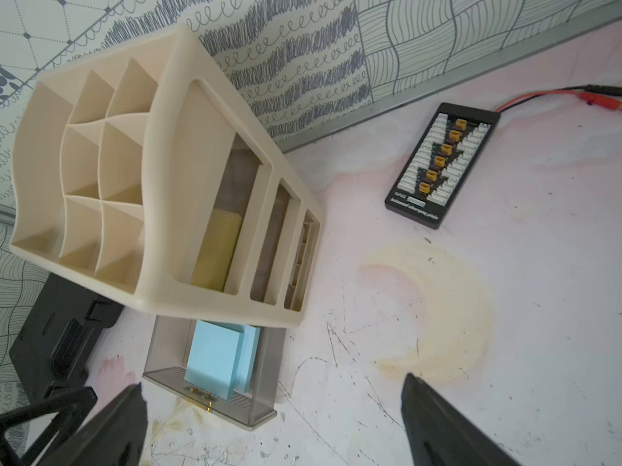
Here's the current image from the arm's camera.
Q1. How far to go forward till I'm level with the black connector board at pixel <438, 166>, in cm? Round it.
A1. 27 centimeters

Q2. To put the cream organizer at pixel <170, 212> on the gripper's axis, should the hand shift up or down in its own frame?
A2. Up

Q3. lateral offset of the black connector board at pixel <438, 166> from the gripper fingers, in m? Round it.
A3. Right: 0.20 meters

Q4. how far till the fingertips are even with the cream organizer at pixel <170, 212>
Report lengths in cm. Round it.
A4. 9 centimeters

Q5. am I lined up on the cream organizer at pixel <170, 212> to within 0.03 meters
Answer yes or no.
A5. No

